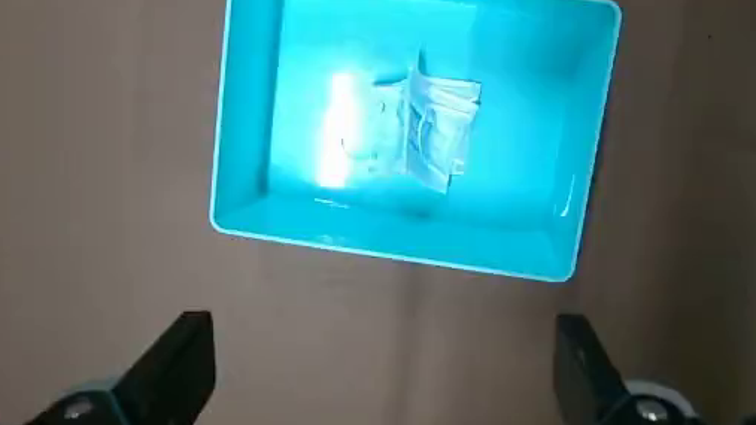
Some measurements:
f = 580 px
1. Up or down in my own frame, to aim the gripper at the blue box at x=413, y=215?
down
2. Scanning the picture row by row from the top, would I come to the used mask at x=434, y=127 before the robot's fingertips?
yes
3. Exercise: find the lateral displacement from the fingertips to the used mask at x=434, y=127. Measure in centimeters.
1.7 cm to the right
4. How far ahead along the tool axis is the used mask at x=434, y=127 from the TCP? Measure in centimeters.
around 43.0 cm
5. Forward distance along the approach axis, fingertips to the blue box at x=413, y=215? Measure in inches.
around 17.2 in
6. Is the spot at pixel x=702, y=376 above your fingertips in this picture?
no
